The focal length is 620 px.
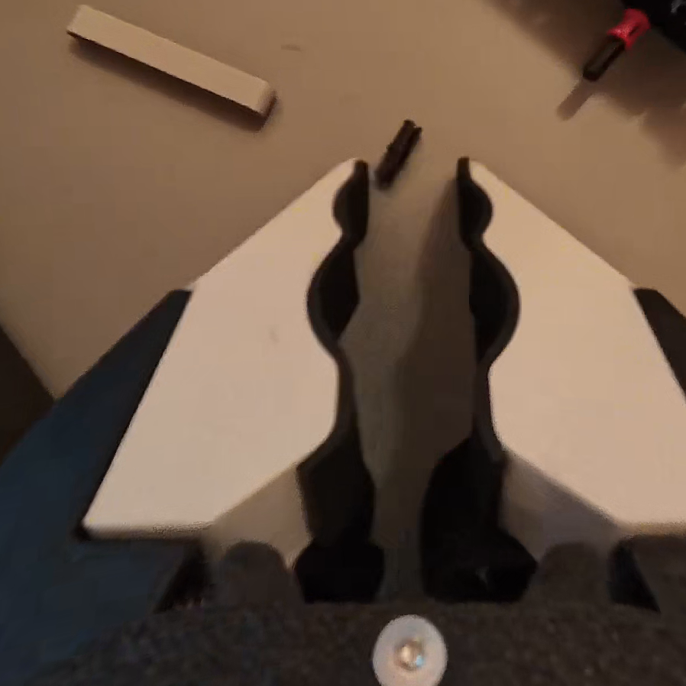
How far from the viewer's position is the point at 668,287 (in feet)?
0.472

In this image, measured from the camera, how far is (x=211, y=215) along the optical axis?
15.8 cm

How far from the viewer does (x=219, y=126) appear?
15.6 cm

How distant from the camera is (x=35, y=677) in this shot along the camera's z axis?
6.2 centimetres

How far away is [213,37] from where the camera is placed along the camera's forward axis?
6.11 inches

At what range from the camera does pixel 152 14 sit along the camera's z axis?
157 millimetres

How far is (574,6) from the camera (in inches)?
5.60

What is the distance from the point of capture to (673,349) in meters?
0.080
